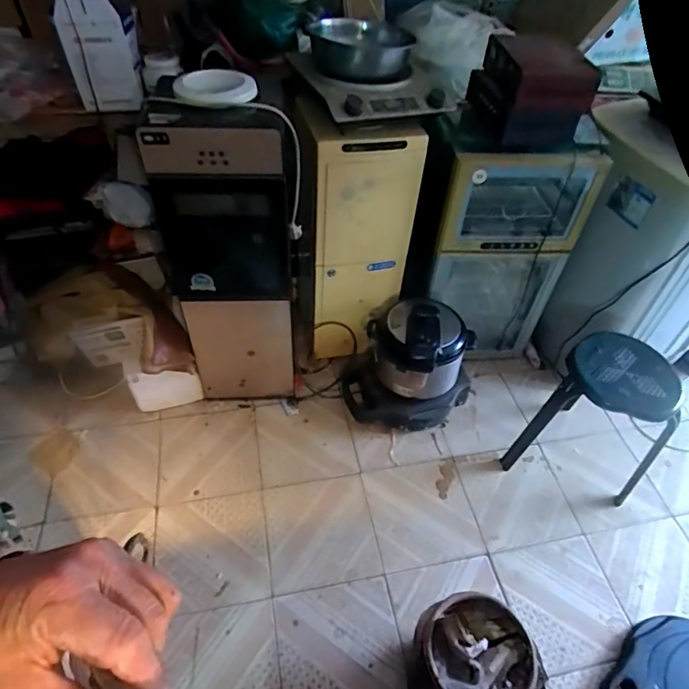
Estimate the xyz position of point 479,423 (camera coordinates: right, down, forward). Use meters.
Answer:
(0.440, 0.256, 1.609)

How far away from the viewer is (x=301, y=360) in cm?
167.0

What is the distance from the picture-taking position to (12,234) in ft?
4.837

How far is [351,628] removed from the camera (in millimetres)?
1215

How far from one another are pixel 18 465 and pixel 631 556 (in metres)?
1.798

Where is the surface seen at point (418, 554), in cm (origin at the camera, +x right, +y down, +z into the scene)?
(19.9, 56.3, 132.7)

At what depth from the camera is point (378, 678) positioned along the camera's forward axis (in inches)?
45.12

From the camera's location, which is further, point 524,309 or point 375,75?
point 524,309

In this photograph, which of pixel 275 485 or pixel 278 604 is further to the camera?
pixel 275 485

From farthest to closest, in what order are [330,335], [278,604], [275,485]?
1. [330,335]
2. [275,485]
3. [278,604]

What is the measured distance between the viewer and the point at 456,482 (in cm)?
147.0

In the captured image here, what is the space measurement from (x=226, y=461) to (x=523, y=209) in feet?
3.614

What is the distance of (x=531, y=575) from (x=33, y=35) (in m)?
1.816

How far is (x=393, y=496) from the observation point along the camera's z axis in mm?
1427

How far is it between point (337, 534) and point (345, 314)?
2.102ft

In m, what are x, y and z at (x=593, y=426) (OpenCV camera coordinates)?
(0.850, 0.279, 1.686)

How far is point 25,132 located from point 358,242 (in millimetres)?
1056

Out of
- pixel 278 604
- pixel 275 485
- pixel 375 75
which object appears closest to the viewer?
pixel 375 75

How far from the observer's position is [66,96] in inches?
46.64

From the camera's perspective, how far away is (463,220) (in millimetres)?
1319

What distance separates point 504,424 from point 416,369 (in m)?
0.436

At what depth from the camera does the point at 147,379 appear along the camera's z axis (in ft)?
4.723
